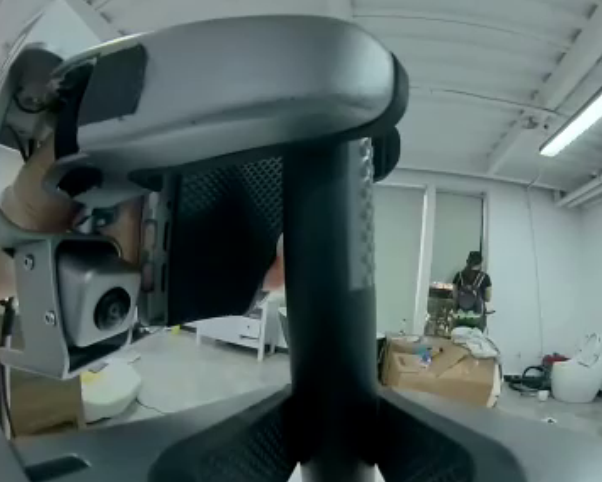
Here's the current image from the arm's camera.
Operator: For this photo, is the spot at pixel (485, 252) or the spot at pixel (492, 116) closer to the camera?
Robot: Of the spot at pixel (485, 252) and the spot at pixel (492, 116), the camera is closer to the spot at pixel (492, 116).
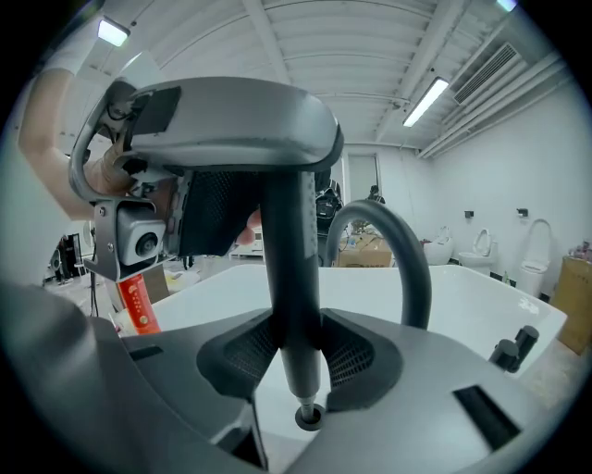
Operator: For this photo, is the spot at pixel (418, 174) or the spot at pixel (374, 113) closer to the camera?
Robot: Of the spot at pixel (418, 174) and the spot at pixel (374, 113), the camera is closer to the spot at pixel (374, 113).
